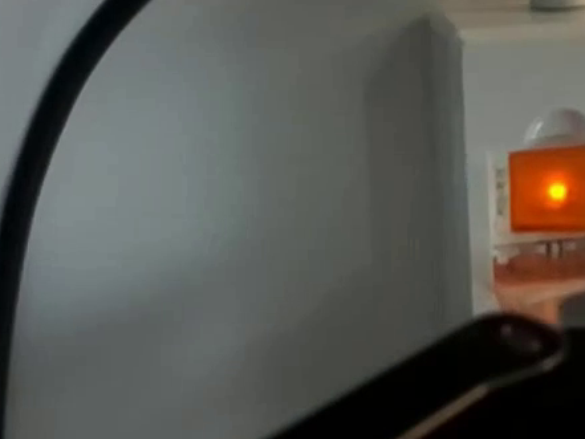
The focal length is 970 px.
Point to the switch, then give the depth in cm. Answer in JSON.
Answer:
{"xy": [553, 190], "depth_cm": 21.2}

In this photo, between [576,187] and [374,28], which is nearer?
[576,187]

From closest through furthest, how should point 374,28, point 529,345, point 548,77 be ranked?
point 529,345
point 548,77
point 374,28

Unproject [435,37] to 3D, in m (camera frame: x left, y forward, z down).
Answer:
(-0.034, 0.232, -0.044)

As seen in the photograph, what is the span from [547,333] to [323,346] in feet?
0.50

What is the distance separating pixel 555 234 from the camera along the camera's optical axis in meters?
0.22

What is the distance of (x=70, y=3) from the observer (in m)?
0.24

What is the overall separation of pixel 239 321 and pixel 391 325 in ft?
0.13

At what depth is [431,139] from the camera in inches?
9.76

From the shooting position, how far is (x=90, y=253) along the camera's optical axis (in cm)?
26.1

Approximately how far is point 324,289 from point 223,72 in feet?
0.21

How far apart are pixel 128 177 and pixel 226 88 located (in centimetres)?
3.3

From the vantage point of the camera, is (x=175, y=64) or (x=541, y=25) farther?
(x=175, y=64)

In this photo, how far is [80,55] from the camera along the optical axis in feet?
0.78

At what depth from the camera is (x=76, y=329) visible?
268mm

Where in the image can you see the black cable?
(7, 256)

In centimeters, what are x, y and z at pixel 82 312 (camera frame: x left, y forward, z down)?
(5.2, 26.6, 2.3)

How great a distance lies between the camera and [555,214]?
8.45 inches

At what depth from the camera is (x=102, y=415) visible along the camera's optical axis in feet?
0.91

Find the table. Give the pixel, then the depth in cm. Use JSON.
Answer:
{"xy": [227, 151], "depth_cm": 25.1}
